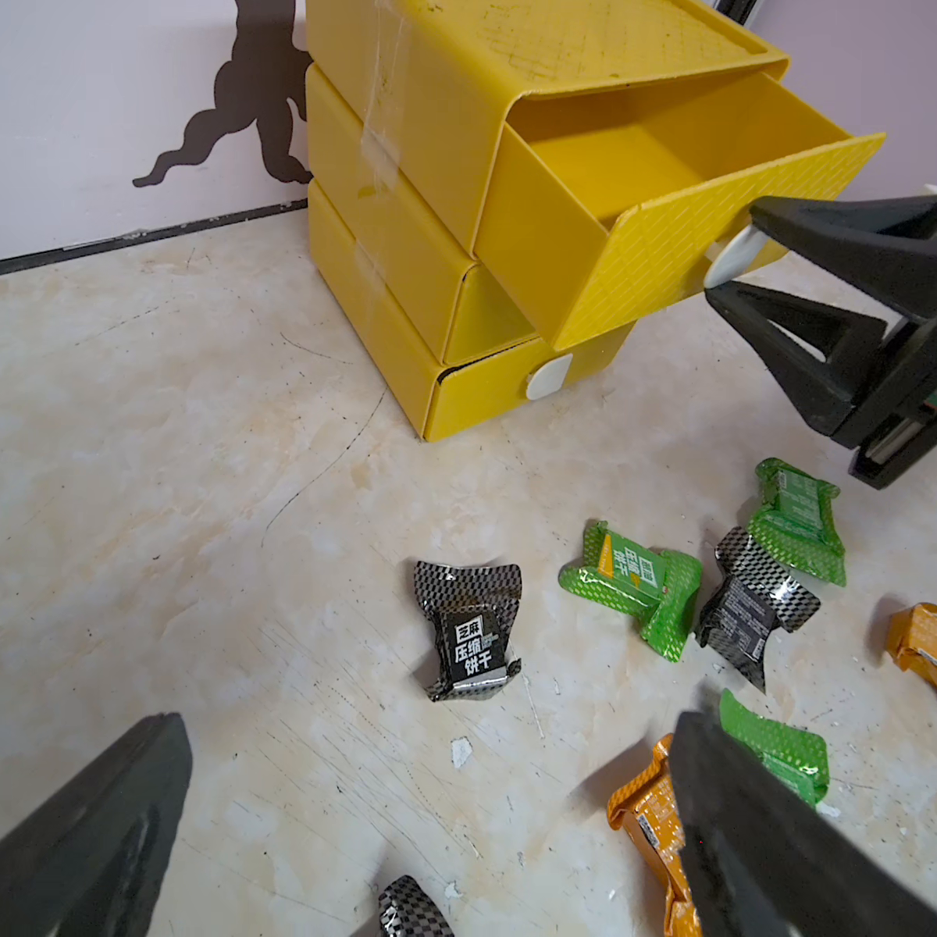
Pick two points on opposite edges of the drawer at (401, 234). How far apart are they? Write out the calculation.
Actual size ≈ 19.0 cm
Edges: (311, 117), (492, 353)
Size in the image = √((492 − 311)² + (353 − 117)²) = 297 px
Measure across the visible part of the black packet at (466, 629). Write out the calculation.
Actual size ≈ 7.2 cm
Edges: (466, 568), (466, 698)
Size in the image = 698 − 568 = 130 px
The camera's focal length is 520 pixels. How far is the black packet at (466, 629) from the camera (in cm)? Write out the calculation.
Distance from the camera = focal length × actual size ÷ size in the image = 520 × 7.2 ÷ 130 = 28.8 cm
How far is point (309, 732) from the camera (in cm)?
27.3
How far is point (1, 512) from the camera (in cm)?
30.8
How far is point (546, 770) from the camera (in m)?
0.280
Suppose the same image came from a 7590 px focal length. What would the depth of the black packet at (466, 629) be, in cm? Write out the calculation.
Distance from the camera = focal length × actual size ÷ size in the image = 7590 × 7.2 ÷ 130 = 420.4 cm
